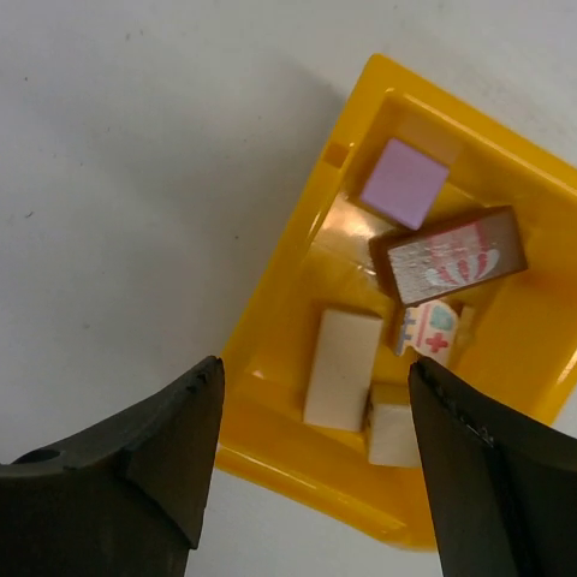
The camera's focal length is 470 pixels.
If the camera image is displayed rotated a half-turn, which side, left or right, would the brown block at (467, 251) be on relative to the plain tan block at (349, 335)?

left

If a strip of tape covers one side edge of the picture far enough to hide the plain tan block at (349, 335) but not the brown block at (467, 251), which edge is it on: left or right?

left

